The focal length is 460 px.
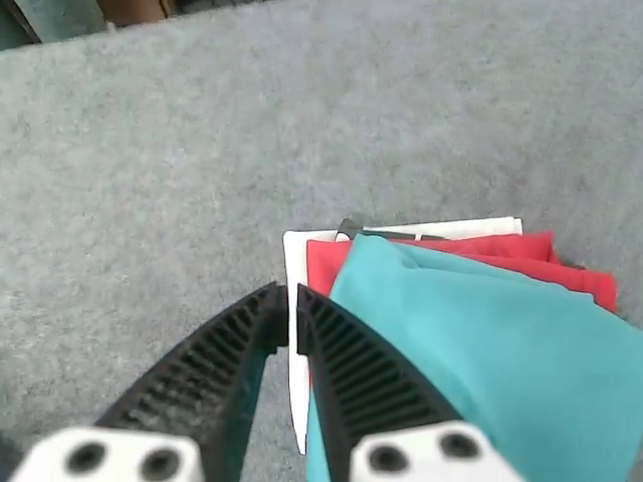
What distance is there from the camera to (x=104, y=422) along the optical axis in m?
0.081

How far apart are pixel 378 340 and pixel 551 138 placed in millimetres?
304

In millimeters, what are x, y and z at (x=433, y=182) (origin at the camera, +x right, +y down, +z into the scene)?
(88, -39, 340)

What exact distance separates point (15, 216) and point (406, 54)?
32.9cm

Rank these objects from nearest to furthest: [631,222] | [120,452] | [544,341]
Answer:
[120,452] < [544,341] < [631,222]

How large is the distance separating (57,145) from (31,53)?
9.0 cm

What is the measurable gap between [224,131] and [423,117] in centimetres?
15.5

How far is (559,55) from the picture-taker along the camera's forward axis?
0.359 metres

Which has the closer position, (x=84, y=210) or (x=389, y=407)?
(x=389, y=407)

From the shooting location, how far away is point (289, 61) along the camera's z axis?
0.369m

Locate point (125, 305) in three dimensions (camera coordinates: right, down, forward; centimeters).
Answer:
(-13.7, 5.1, 32.8)

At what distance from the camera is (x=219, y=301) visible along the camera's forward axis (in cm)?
32.4

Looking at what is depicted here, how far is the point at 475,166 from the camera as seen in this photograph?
34.1 centimetres

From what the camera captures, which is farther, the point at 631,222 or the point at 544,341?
the point at 631,222

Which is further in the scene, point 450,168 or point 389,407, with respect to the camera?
point 450,168

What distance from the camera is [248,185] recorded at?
346 mm

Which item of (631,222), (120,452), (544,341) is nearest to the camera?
(120,452)

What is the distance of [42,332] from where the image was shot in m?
0.327

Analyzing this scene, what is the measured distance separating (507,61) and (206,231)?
0.881 feet

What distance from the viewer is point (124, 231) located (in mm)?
342

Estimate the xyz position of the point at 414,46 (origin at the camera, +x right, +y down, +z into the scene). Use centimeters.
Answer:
(7.9, -15.1, 36.8)

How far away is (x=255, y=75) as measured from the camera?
36.8 centimetres

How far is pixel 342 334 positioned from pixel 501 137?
290 millimetres
